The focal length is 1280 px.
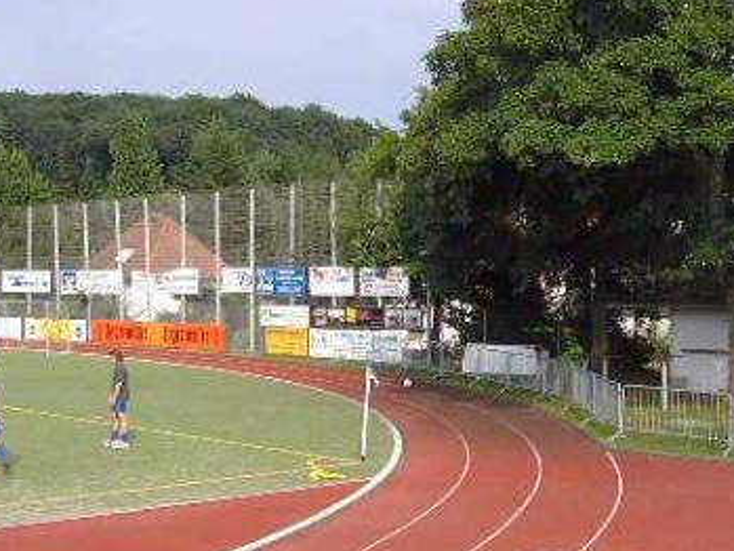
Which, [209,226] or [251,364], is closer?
[251,364]

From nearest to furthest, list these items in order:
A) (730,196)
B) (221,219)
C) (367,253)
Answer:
(730,196) < (367,253) < (221,219)

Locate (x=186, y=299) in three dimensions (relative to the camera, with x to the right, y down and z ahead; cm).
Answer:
(-865, 116, 6109)

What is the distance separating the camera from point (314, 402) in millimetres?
36654

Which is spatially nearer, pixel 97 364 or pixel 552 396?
pixel 552 396

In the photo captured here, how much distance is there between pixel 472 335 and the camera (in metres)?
45.8

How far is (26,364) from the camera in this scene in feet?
168

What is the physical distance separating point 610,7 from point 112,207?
143ft

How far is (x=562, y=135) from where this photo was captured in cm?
2689

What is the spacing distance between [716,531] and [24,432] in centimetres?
1656

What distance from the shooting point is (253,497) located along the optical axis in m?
20.1

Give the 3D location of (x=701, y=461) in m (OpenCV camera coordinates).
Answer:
(6.38, 3.55, 24.37)

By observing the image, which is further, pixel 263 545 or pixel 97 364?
pixel 97 364

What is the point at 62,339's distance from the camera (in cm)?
6517

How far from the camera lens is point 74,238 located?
6860 cm

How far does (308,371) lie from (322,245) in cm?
927

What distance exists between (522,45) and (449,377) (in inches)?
695

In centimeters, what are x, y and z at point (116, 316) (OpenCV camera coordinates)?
(-1270, 208, 6487)

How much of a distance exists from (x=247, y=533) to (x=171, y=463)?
22.1 feet

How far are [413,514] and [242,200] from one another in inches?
1650

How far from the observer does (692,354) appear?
121 feet

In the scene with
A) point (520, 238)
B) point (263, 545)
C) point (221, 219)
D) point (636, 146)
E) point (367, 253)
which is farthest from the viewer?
point (221, 219)

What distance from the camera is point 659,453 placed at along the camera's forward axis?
83.5 ft
